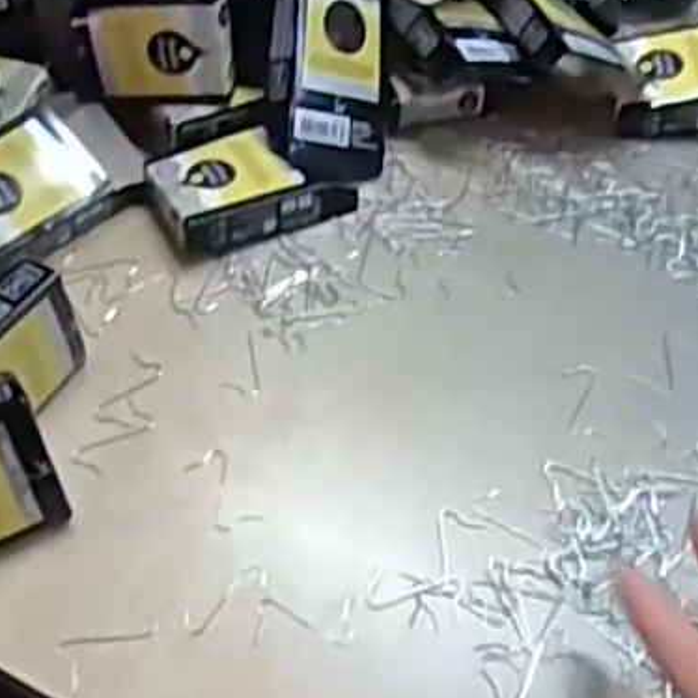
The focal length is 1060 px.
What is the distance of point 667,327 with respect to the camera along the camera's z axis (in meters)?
0.47

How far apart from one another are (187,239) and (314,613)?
7.09 inches

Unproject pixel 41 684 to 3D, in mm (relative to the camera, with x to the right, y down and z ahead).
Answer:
(-105, 115, 365)

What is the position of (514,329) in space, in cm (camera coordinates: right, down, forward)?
(7.3, -0.9, 46.8)

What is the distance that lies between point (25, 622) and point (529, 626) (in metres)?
0.18

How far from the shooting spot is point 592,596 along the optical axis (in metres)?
0.39

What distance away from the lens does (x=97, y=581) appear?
1.283ft

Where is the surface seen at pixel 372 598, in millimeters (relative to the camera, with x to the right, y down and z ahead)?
(8, 91, 390)

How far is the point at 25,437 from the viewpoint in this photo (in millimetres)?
379

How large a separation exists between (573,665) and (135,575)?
0.16 meters

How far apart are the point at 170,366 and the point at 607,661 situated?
0.21m

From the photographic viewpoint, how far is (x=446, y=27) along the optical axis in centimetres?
51.4

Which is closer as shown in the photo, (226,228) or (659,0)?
(226,228)

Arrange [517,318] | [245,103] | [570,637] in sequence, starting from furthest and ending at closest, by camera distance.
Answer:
[245,103], [517,318], [570,637]

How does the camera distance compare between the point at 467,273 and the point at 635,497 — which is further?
the point at 467,273

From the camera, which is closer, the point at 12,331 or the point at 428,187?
the point at 12,331

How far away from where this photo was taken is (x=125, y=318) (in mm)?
467

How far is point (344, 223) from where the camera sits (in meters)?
0.50

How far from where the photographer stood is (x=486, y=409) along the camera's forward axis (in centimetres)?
44.1

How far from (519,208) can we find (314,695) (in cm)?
25.2

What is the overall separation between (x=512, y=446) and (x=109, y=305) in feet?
0.61

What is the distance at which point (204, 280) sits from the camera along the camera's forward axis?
1.568 ft

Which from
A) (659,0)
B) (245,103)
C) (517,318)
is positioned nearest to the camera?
(517,318)
